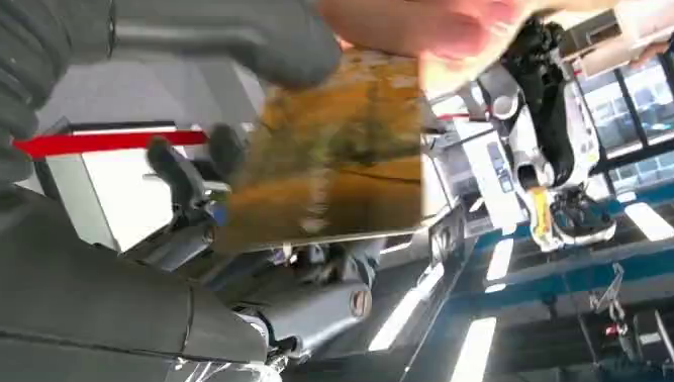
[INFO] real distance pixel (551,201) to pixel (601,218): 0.8 feet.
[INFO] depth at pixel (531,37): 5.7 feet.
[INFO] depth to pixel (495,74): 5.4 feet.
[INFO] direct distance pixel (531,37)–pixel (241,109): 3.9 feet.
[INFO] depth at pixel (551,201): 6.0 feet.
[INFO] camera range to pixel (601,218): 6.1 feet.
